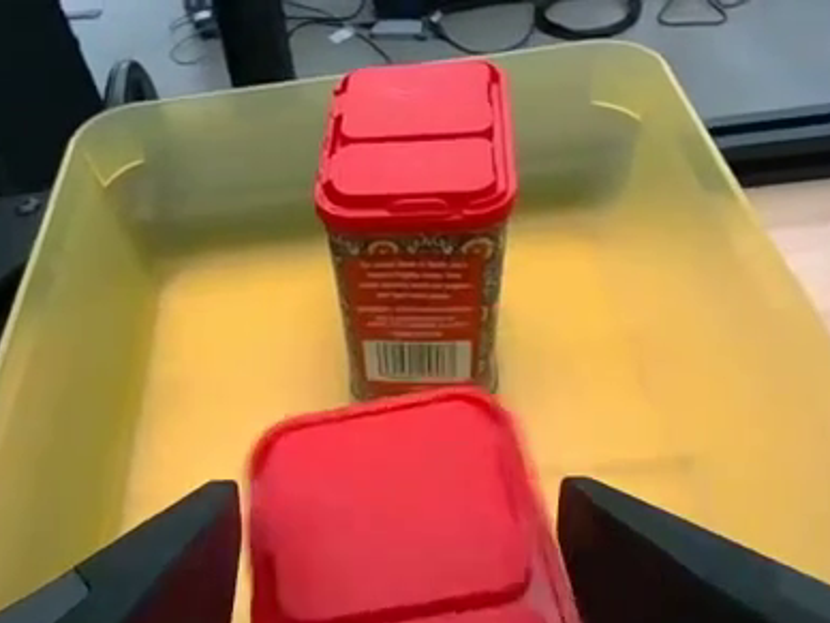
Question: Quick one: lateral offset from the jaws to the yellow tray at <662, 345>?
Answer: It's 9.9 cm right.

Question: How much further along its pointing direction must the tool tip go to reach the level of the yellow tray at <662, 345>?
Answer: Approx. 11.9 cm.

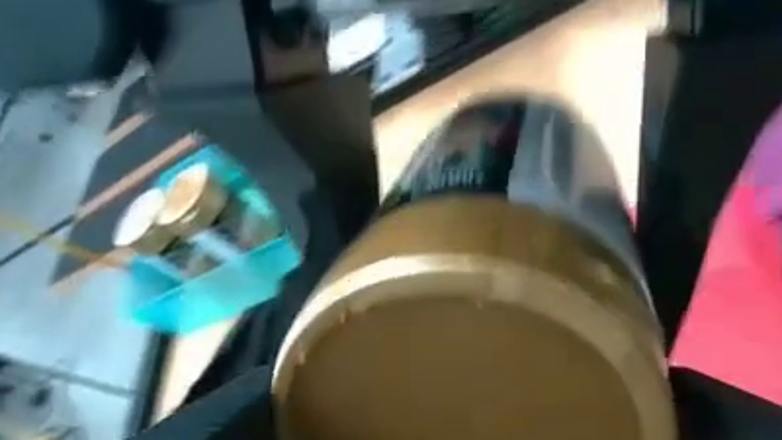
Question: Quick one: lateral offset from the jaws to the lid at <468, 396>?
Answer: It's 0.3 cm left.

